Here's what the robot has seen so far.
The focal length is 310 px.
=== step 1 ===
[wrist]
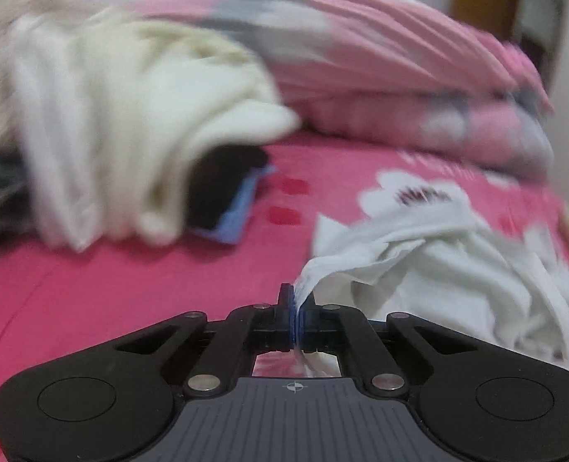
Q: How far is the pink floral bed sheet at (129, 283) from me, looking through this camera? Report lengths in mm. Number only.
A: 256
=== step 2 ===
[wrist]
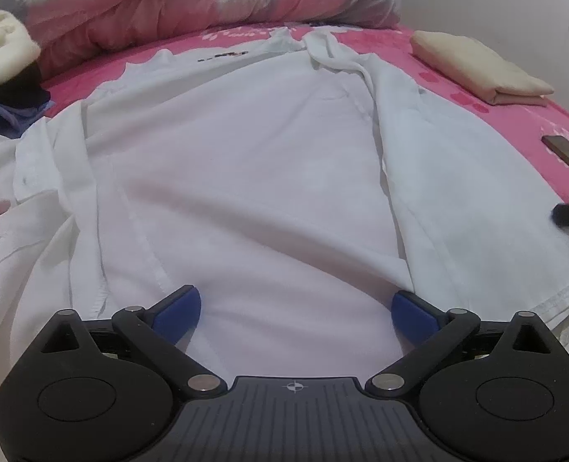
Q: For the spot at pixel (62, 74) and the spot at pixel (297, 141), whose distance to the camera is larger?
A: spot at pixel (62, 74)
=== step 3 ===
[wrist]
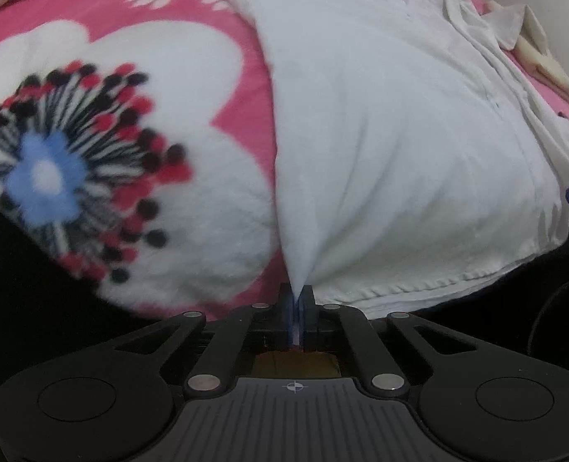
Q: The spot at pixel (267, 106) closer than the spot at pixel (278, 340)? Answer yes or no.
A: no
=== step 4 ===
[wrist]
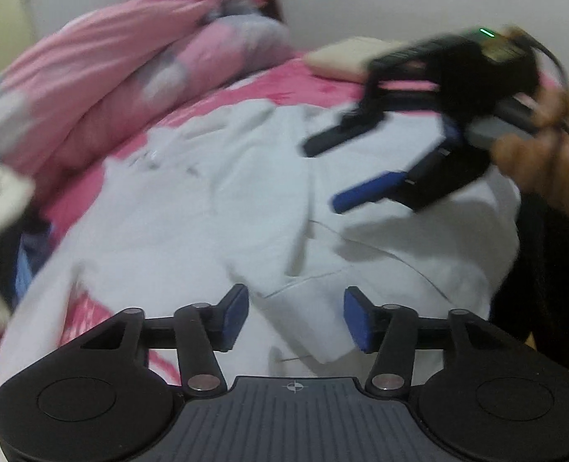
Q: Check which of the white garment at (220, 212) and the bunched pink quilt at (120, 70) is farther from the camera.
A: bunched pink quilt
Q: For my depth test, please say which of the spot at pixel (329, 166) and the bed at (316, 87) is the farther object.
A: bed at (316, 87)
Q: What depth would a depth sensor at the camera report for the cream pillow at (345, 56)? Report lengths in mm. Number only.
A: 601
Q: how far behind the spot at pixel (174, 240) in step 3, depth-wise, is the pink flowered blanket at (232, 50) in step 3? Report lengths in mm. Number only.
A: 20
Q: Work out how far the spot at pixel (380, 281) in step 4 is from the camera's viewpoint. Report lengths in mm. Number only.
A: 208
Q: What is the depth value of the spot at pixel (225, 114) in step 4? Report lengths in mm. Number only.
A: 532
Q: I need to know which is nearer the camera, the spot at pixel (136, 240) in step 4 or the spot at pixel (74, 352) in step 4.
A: spot at pixel (74, 352) in step 4
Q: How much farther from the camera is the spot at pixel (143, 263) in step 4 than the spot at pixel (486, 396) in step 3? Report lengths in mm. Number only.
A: 234
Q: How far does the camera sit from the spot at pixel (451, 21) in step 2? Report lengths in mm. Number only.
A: 1235
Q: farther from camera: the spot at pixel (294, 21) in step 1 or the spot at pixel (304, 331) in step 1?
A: spot at pixel (294, 21) in step 1
